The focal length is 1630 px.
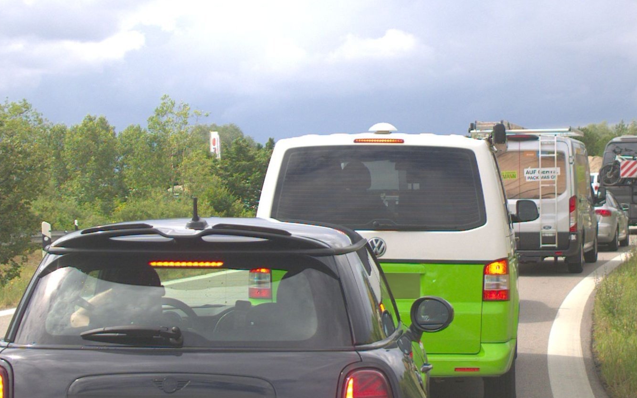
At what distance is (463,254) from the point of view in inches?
424

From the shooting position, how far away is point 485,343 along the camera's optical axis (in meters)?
10.7

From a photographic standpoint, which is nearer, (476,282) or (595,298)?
(476,282)

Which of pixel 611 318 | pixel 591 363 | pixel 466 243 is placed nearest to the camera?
pixel 466 243

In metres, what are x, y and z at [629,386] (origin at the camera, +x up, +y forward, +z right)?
(-1.48, 12.94, 2.47)

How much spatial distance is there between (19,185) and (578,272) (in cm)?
1193

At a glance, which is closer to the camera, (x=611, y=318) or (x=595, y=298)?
(x=611, y=318)

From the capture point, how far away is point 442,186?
13122 millimetres

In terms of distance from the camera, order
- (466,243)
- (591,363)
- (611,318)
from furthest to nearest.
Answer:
1. (611,318)
2. (591,363)
3. (466,243)

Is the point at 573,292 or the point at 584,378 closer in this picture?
the point at 584,378

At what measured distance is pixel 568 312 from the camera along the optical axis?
2043 centimetres

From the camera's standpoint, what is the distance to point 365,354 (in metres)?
5.30

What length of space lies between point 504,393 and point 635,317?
7705 mm

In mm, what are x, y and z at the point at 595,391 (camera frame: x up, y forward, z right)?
(-1484, 12645, 2152)

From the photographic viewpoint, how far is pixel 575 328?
18254 mm

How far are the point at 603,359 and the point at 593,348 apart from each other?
1.02m

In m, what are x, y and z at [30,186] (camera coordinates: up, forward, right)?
(0.27, 34.33, -6.08)

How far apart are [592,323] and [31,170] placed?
17.4 meters

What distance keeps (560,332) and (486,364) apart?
23.5 ft

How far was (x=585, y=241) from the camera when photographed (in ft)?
92.4

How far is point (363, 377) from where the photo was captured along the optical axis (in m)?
5.23

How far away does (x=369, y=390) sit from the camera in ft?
17.3

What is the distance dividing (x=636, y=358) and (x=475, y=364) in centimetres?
399
